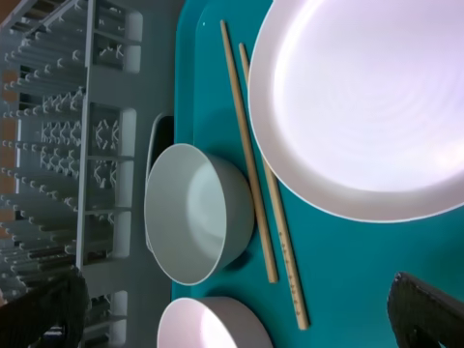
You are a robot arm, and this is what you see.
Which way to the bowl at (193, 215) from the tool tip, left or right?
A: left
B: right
A: left
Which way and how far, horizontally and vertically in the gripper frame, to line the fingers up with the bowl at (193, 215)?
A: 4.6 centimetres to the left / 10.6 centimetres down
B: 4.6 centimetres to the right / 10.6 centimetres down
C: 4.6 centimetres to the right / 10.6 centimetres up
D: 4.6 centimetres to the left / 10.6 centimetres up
A: 4.6 centimetres to the left / 10.6 centimetres down
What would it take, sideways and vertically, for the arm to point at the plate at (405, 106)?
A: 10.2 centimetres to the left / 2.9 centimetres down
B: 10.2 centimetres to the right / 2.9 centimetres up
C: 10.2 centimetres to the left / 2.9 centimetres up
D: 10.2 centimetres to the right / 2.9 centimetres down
B: 10.2 centimetres to the right / 2.9 centimetres up
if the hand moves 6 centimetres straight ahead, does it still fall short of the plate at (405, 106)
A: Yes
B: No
A: Yes
